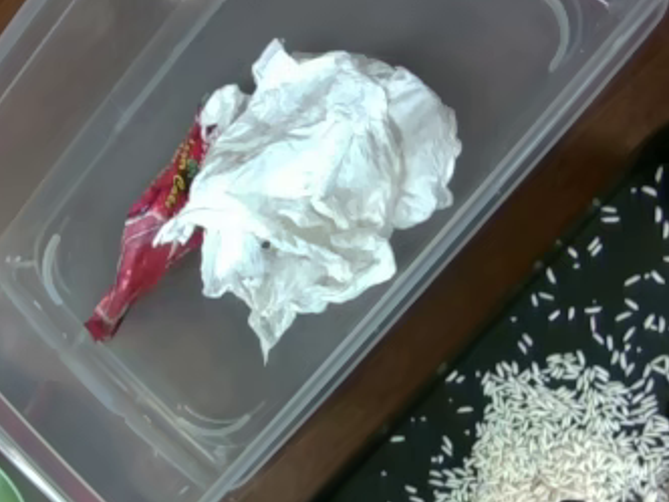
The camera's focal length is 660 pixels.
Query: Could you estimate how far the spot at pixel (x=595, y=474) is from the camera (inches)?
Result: 11.9 inches
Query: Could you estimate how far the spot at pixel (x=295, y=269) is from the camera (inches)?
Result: 12.1 inches
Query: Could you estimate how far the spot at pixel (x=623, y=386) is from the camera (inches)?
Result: 12.1 inches
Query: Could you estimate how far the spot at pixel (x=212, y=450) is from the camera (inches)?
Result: 12.6 inches
